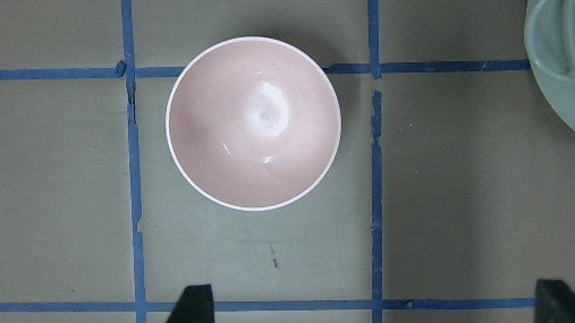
Input: Tell me the distance from the viewpoint to the pink bowl at (254, 122).
Output: Its depth is about 50.7 cm.
Input: For the pink bowl at (254, 122), is its width over 7.9 cm? Reply YES or NO.
Output: YES
